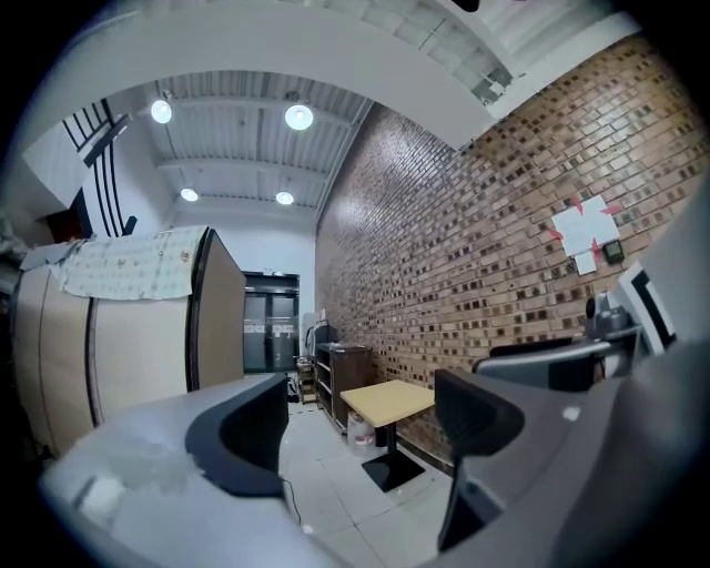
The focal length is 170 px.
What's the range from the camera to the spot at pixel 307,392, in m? 2.655 meters
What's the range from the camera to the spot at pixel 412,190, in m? 1.480 meters
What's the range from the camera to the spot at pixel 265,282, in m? 4.878 meters
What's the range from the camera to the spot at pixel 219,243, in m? 0.838 meters
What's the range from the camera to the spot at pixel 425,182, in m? 1.309 meters
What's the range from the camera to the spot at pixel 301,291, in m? 5.374 meters
